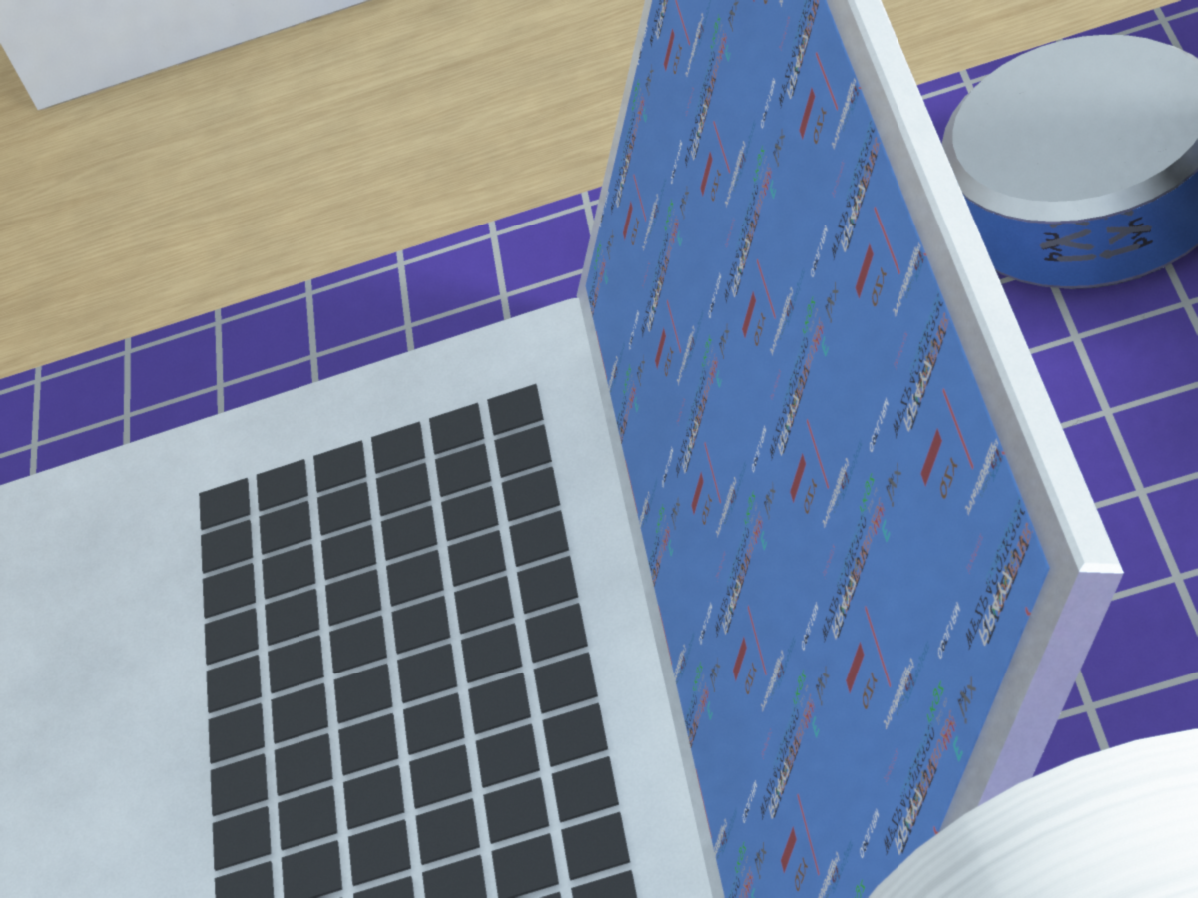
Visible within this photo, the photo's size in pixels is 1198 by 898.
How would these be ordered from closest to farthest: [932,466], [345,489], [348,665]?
[932,466]
[348,665]
[345,489]

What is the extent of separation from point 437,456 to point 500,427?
0.021m

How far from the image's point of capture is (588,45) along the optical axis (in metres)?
2.336

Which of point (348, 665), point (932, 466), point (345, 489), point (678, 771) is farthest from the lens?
point (345, 489)

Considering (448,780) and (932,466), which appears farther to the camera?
(448,780)

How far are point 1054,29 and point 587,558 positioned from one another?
60.61 inches

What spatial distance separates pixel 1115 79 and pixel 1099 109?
14 millimetres

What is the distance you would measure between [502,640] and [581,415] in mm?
88

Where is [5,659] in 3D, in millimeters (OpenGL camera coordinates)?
(-178, -63, -757)

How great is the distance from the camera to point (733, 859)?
0.604 metres

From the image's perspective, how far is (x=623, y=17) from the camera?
92.57 inches

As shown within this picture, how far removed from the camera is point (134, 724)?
2.367 ft

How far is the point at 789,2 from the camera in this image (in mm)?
592

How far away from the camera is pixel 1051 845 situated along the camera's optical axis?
0.325m

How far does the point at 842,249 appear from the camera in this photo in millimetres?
546

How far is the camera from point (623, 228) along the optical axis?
2.431 feet

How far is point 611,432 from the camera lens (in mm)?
746

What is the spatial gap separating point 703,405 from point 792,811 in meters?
0.127

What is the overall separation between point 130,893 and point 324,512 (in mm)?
137

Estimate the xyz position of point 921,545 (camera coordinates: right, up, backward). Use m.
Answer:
(0.063, -0.019, -0.491)

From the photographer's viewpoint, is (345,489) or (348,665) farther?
(345,489)

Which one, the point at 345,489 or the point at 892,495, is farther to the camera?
the point at 345,489

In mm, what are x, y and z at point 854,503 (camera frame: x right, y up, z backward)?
(54, -11, -531)
